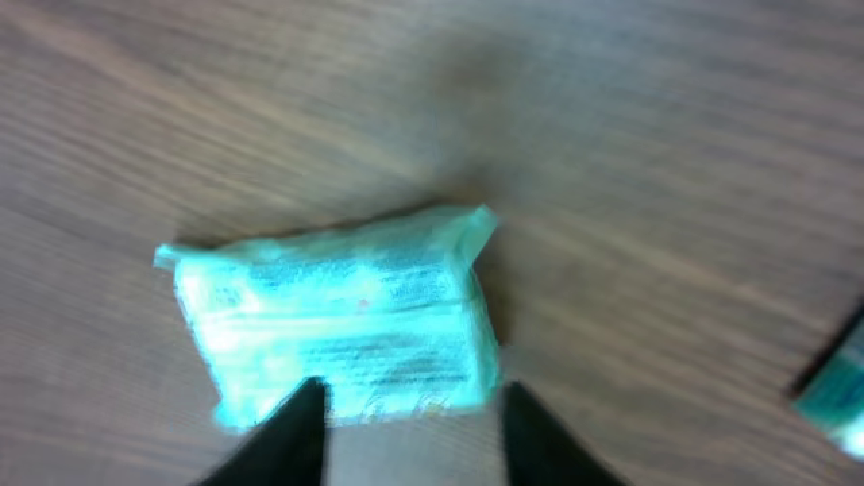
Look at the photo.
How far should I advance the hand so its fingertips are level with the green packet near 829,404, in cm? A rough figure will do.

Roughly 5 centimetres

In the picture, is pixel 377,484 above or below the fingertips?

Below

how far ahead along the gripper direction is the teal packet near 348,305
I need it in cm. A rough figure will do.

Roughly 5 centimetres

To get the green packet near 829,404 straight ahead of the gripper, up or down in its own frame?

Down

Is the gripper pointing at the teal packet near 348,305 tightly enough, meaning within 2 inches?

Yes

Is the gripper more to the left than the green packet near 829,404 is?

Yes

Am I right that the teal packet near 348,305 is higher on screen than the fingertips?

Yes

